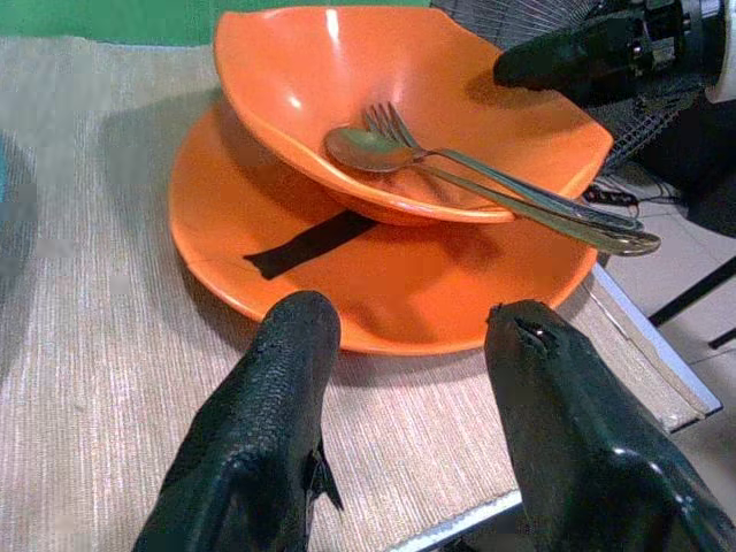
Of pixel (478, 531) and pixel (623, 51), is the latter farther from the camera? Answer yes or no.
yes
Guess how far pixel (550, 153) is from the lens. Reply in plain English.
Looks like 9.4 inches.
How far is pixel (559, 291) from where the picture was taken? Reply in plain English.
About 9.1 inches from the camera.
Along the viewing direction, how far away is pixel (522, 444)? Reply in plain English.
3.1 inches from the camera.
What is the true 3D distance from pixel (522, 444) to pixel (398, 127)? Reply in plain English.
Roughly 9.1 inches in a straight line.
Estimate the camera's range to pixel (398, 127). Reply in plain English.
It's roughly 11.0 inches from the lens.
